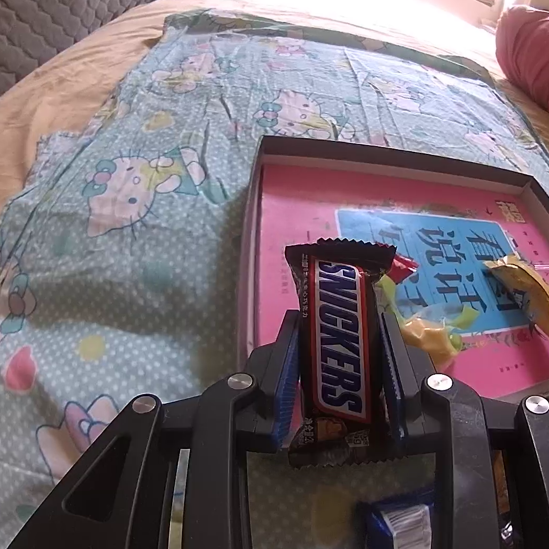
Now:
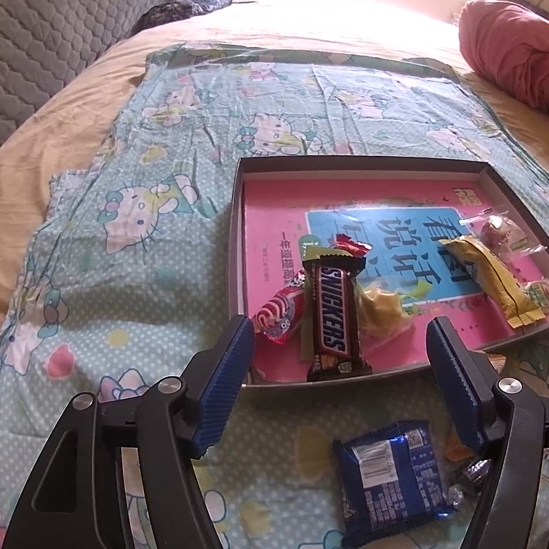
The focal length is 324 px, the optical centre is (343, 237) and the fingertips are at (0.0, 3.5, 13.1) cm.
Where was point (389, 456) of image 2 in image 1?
[427, 524]
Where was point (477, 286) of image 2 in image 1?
[526, 317]
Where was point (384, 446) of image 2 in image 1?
[421, 514]
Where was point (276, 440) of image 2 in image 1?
[288, 501]
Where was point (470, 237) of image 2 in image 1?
[518, 260]
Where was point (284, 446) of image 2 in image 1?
[298, 509]
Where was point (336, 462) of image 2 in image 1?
[359, 527]
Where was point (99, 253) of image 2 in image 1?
[79, 234]
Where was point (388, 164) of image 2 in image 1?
[428, 163]
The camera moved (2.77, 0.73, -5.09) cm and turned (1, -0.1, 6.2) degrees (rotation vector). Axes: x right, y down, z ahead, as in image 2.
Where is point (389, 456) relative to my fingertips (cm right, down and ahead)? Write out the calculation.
Match in image 1: (427, 524)
Lens distortion: too large to triangulate
Depth ≈ 15.2 cm
Right of the camera ≈ 2.6 cm
Down from the camera ≈ 12.4 cm
From the fingertips = (right, down, depth) - fingertips = (2.6, 12.4, 15.2) - (0.0, 3.5, 13.1) = (2.6, 8.9, 2.1) cm
Between the fingers? no
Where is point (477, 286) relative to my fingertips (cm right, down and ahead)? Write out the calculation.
Match in image 1: (526, 317)
Lens distortion: too large to triangulate
Depth ≈ 27.1 cm
Right of the camera ≈ 12.0 cm
Down from the camera ≈ 4.3 cm
From the fingertips = (right, down, depth) - fingertips = (12.0, 4.3, 27.1) - (0.0, 3.5, 13.1) = (12.0, 0.8, 14.0) cm
Between the fingers? no
